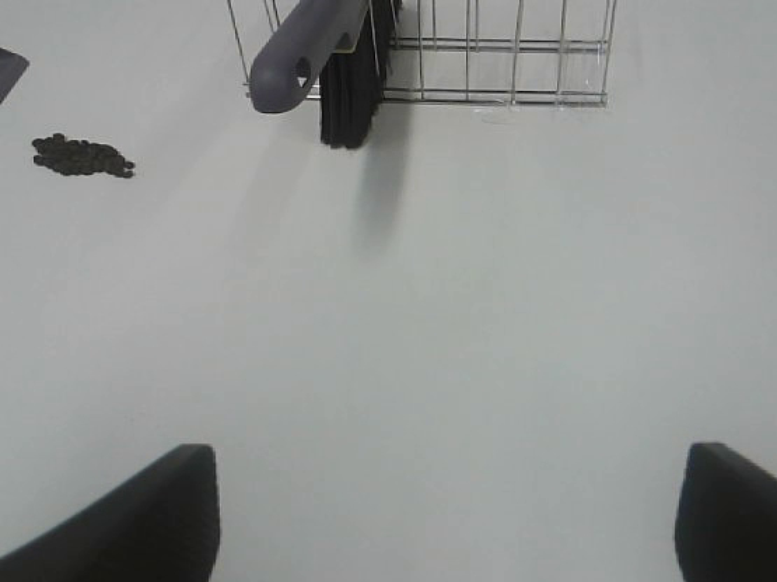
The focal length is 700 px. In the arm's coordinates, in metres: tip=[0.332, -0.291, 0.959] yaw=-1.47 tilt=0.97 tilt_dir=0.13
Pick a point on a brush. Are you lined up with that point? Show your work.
Brush: pixel (325, 48)
Going straight down, the gripper lands: below the picture
Gap right in the picture ≈ -0.076 m
Gap up in the picture ≈ 0.335 m
Picture right, in the arm's axes = (cos(yaw), sin(yaw)) = (cos(-1.47), sin(-1.47)) = (0.101, -0.995)
Picture up, in the arm's axes = (-sin(yaw), cos(yaw)) = (0.995, 0.101)
Move = gap right * picture right + gap up * picture up = -0.076 * (0.101, -0.995) + 0.335 * (0.995, 0.101) = (0.326, 0.109) m
New position = tip + move = (0.332, -0.291) + (0.326, 0.109) = (0.658, -0.182) m
Distance to move = sqrt(0.326^2 + 0.109^2) = 0.344 m
Lined up (within 0.02 m)? 0.344 >= 0.02, so no
